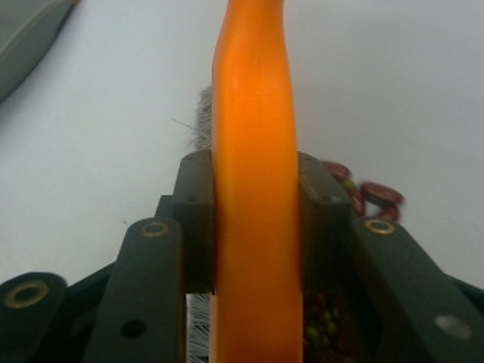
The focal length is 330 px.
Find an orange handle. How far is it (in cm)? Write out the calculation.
Pixel: (256, 309)
Edges: (215, 181), (297, 181)
Apparent size = 297 - 215 = 82 px
Real size: about 2.1 cm
Depth = focal length * real size / apparent size = 330 * 2.1 / 82 = 8.5 cm
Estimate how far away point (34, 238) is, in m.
0.177
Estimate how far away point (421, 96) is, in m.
0.135
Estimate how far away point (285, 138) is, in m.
0.080
